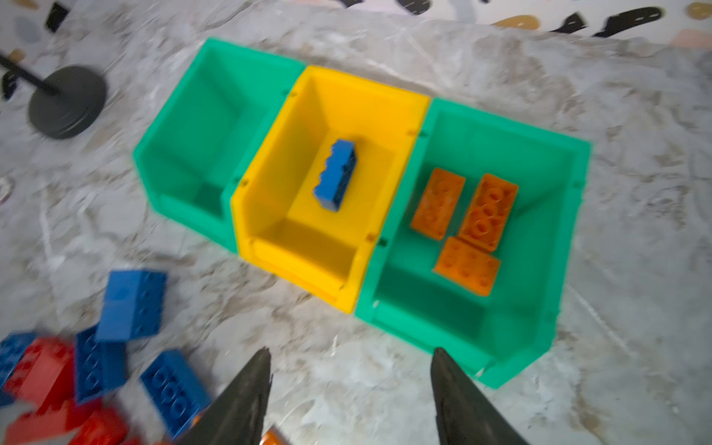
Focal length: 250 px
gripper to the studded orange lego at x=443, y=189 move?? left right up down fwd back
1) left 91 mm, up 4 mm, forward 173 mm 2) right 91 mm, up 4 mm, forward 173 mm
2
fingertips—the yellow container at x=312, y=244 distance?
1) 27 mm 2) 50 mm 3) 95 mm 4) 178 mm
4
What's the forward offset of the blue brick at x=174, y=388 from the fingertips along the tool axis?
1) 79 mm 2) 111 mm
1
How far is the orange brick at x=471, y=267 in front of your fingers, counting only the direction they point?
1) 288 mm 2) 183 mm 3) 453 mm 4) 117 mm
4
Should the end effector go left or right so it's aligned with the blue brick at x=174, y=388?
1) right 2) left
2
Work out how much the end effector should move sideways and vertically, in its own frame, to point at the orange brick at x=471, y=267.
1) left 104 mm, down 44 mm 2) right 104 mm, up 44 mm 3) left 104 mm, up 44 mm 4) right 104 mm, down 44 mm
4
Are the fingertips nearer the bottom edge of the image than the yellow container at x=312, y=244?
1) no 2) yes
2
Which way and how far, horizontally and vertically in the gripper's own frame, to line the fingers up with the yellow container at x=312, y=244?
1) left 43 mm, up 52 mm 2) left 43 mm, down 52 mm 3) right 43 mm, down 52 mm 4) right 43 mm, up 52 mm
2
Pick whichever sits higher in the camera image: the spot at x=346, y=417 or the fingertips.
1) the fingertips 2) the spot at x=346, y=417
1
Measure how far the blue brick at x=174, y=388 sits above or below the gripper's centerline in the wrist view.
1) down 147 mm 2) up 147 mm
1
